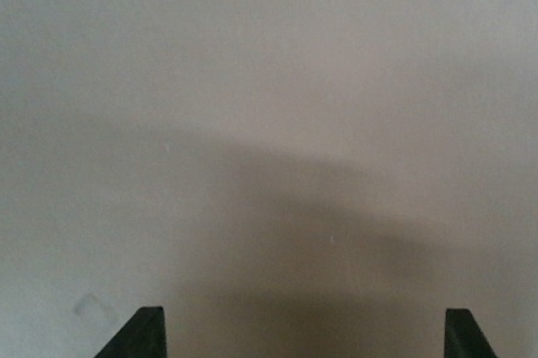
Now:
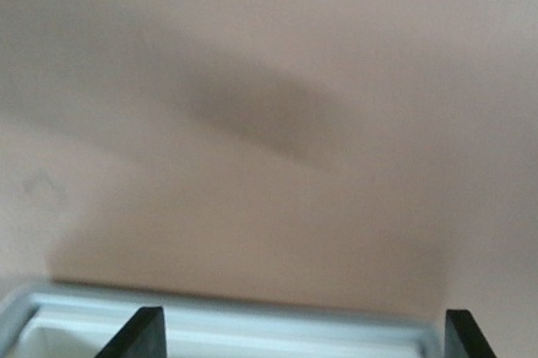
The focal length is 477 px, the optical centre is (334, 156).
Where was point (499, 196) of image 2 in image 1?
out of view
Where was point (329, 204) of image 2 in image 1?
[380, 279]
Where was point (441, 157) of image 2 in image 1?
[491, 211]
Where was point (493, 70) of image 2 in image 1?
[527, 111]
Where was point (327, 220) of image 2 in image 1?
[382, 296]
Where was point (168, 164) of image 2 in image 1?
[209, 266]
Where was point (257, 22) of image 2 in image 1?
[272, 110]
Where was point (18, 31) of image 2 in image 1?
[48, 162]
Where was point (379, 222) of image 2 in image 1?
[438, 290]
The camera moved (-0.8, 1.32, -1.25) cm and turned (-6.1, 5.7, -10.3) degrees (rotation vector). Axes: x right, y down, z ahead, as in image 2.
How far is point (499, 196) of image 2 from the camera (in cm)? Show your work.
Match in image 1: out of view, so can't triangulate
Depth by eye ≈ 28.0 cm
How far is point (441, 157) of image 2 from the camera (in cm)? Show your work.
Match in image 1: (491, 211)
Lens distortion: small
With the camera's turn undone = (491, 211) rotated by (6.1, -5.7, 10.3) degrees = (432, 181)
Shift in y = 181 - 157 = 24 px
Pixels from centre = 181 - 156 = 25 px
Depth = (focal length × move down - pixels from centre × move ahead) / shift = (477 × 1.32 - 25 × (-1.25)) / 24 = (629.64 - (-31.25)) / 24 = 660.89 / 24 = 27.5 cm
